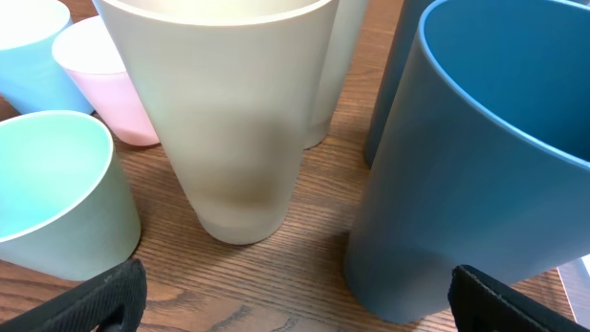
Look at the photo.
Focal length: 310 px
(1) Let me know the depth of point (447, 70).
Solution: roughly 129 millimetres
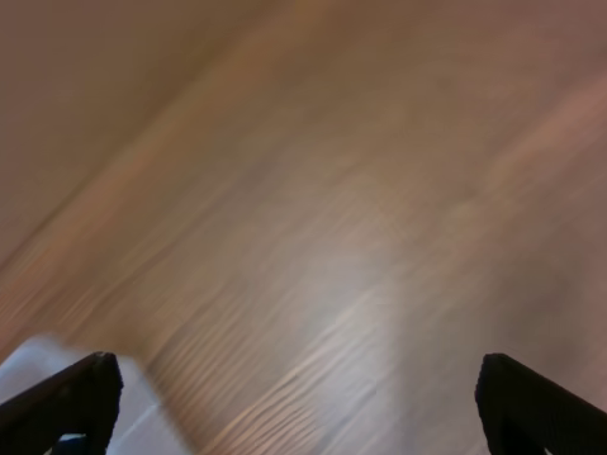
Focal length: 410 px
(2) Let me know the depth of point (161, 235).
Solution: roughly 513 millimetres
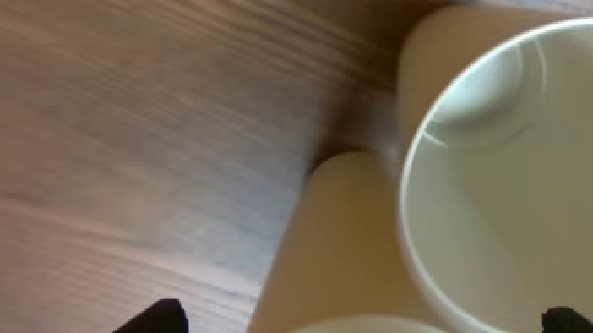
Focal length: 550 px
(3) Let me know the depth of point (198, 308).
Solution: roughly 353 millimetres
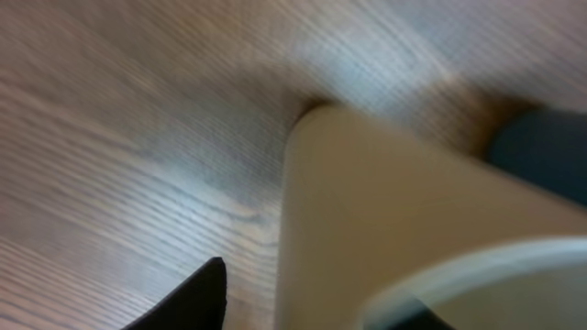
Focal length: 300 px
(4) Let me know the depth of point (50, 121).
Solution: roughly 188 millimetres
